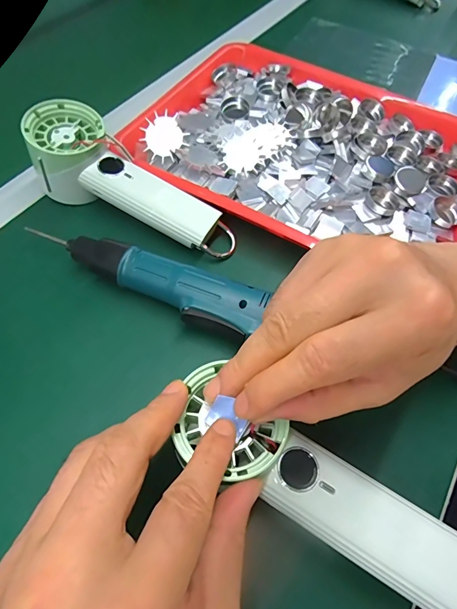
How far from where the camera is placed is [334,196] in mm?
353

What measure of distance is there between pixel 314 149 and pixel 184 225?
0.162 meters

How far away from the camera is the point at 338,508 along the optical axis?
0.643 feet

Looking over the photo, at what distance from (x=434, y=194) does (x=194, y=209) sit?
0.225 meters

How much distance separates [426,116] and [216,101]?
226mm

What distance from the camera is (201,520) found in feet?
0.477

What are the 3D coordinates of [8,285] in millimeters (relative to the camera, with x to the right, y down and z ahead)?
(-178, -15, 309)

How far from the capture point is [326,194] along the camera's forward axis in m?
0.361

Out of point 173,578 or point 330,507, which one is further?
point 330,507

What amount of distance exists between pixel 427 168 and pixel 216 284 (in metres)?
0.279

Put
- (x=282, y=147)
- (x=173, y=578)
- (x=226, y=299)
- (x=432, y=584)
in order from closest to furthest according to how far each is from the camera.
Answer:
(x=173, y=578), (x=432, y=584), (x=226, y=299), (x=282, y=147)

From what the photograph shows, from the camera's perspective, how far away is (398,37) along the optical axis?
626 millimetres

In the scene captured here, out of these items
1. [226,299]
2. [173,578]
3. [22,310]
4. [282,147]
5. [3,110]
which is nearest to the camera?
[173,578]

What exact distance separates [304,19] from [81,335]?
0.690 m

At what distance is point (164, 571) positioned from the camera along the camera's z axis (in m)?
0.124

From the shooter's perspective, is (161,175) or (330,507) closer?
(330,507)

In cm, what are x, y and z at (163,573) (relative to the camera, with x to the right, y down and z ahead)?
(-2.1, 8.6, 12.3)

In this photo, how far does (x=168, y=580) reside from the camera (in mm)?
123

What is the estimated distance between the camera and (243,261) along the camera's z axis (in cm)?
32.9

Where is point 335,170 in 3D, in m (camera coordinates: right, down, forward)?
(0.103, -0.129, 0.370)

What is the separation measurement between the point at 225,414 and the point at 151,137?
26.6 cm

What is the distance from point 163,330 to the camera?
29.2cm

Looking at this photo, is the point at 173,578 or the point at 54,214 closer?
the point at 173,578
